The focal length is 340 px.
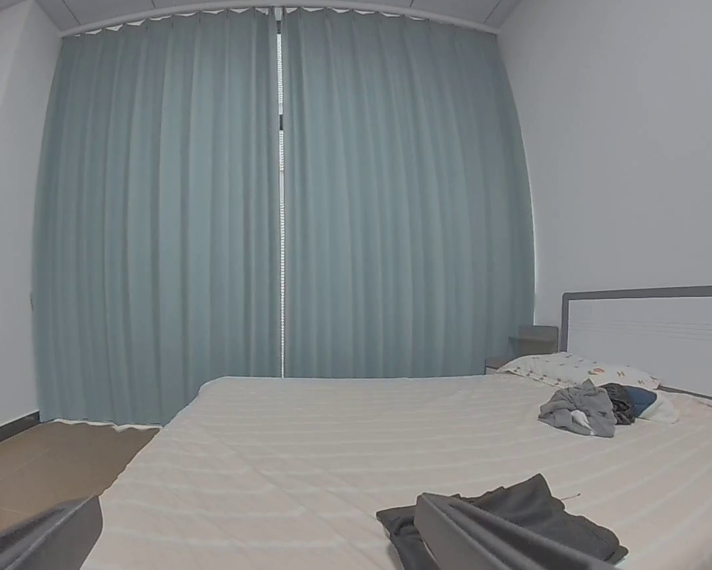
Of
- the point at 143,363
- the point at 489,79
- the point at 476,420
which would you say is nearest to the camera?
the point at 476,420

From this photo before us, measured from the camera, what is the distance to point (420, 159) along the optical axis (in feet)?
7.22

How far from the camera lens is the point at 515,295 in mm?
2305

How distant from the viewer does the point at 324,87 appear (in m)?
2.10

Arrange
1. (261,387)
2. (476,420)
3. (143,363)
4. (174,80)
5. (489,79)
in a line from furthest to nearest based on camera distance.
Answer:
(489,79), (174,80), (143,363), (261,387), (476,420)

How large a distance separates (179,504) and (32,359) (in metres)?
2.04

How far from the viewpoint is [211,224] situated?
6.102 feet

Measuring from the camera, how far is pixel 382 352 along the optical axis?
2040 mm

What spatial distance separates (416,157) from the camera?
2196 millimetres

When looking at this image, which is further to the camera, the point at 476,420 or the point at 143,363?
the point at 143,363

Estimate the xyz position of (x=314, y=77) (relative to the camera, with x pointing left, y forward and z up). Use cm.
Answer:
(20.0, 209.7, 135.3)

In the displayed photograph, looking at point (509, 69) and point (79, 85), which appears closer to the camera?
point (79, 85)

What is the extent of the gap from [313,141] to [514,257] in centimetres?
148.0

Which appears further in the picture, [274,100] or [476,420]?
[274,100]

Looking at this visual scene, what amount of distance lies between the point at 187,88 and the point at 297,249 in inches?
50.97

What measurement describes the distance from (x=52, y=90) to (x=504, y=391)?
3306 mm

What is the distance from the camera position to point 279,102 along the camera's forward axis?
6.650ft

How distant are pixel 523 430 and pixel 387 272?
1300mm

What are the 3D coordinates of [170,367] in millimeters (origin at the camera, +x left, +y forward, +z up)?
(1048, 1732, -463)

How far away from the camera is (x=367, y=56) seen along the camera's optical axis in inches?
87.02

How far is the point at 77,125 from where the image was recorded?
171.2cm

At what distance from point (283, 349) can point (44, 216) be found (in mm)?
1792

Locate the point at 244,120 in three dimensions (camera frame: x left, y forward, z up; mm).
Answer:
(626, 1966, 1036)
